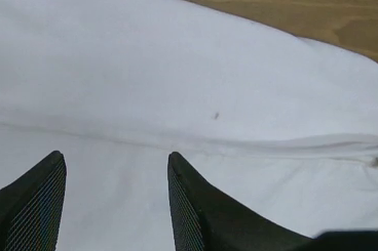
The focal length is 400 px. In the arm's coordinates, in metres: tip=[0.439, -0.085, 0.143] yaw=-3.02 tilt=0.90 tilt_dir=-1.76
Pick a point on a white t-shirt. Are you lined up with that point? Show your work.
White t-shirt: at (109, 64)
Spot straight below the gripper: (53, 131)
Gap right in the image ~ 0.038 m
Gap up in the image ~ 0.045 m
Image right, in the arm's axes = (cos(yaw), sin(yaw)) = (cos(-3.02), sin(-3.02)) = (-0.993, -0.121)
Image up, in the arm's axes = (-sin(yaw), cos(yaw)) = (0.121, -0.993)
Move = gap right * image right + gap up * image up = 0.038 * (-0.993, -0.121) + 0.045 * (0.121, -0.993) = (-0.032, -0.049) m
Target = tip + move = (0.439, -0.085) + (-0.032, -0.049) = (0.407, -0.134) m
Distance to move = sqrt((-0.032)**2 + (-0.049)**2) = 0.059 m
Lined up (within 0.02 m)? 0.059 >= 0.02, so no
